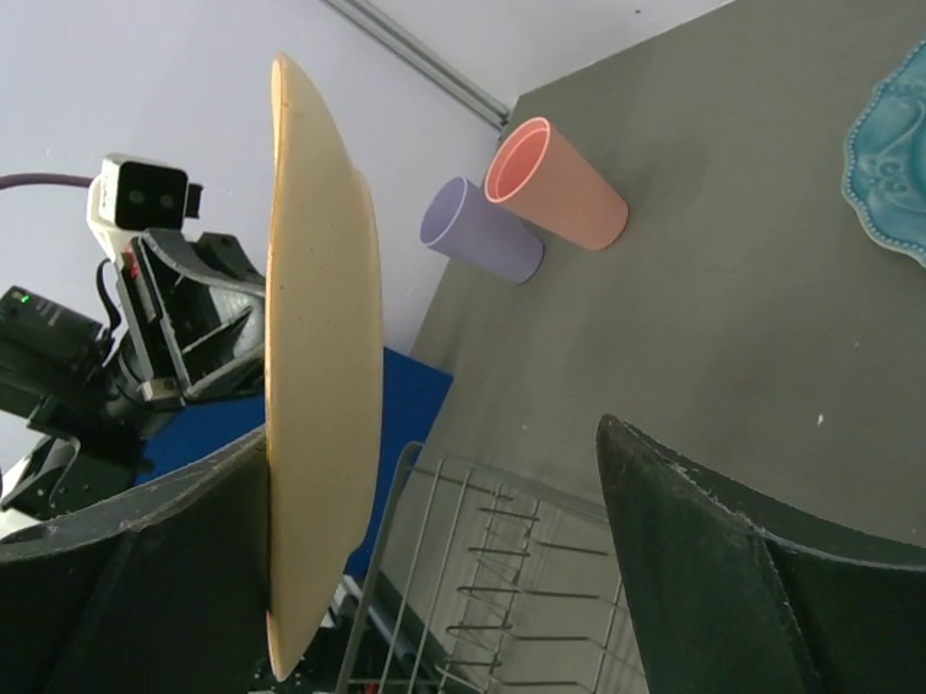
If the gripper closed right now aiming at the salmon-pink cup, on which side of the gripper, from the camera's view, would the salmon-pink cup be left behind, left or right?
=> right
Judged from the camera's view, is the sentence 'the salmon-pink cup is not on the gripper's left' true or false?
=> true
